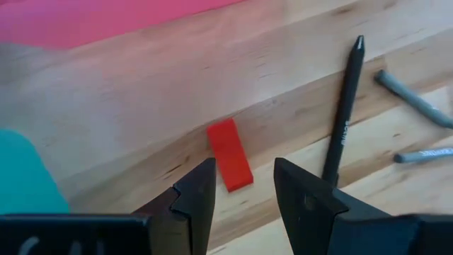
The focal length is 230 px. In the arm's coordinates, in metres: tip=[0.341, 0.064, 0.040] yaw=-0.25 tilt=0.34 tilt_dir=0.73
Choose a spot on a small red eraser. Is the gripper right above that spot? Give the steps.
Small red eraser: pixel (222, 131)
Where the gripper would land: (228, 151)
Gap right in the image ≈ -0.004 m
Gap up in the image ≈ 0.015 m
Image right, in the arm's axes = (cos(yaw), sin(yaw)) = (cos(-0.25), sin(-0.25)) = (0.969, -0.247)
Image up, in the arm's axes = (-sin(yaw), cos(yaw)) = (0.247, 0.969)
Move = gap right × image right + gap up × image up = -0.004 × (0.969, -0.247) + 0.015 × (0.247, 0.969) = (0.000, 0.016) m
New position = tip + move = (0.341, 0.064) + (0.000, 0.016) = (0.341, 0.080) m
Distance to move = √(0.000² + 0.016²) = 0.016 m
Lined up (within 0.02 m)? 0.016 < 0.02, so yes
